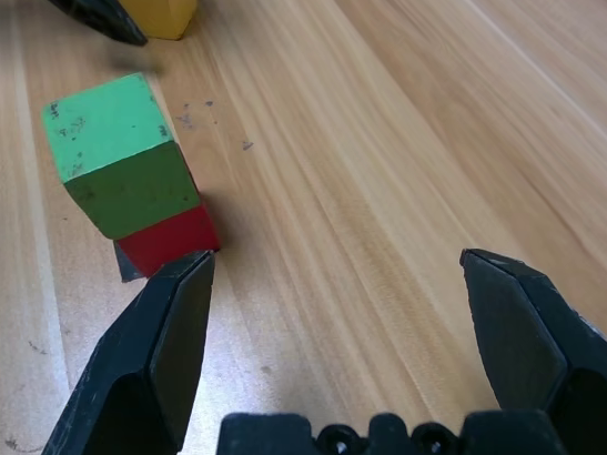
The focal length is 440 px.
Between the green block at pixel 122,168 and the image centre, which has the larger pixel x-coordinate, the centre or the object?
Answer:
The centre
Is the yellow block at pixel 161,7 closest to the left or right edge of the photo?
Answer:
Left
